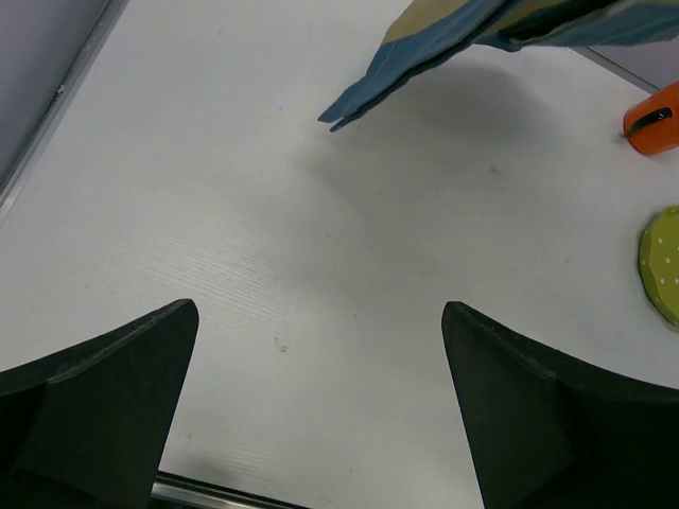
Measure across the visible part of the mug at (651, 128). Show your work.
Physical span ≈ 8.2 cm
Edges: (651, 95), (651, 154)
Span in the image = 154 - 95 = 59 px
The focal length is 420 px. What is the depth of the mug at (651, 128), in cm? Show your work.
Depth = focal length × physical span / span in the image = 420 × 8.2 / 59 = 58.4 cm
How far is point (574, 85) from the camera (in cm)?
60.0
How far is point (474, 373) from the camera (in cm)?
11.5
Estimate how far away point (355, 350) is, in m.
0.441
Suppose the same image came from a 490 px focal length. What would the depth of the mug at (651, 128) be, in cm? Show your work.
Depth = focal length × physical span / span in the image = 490 × 8.2 / 59 = 68.1 cm
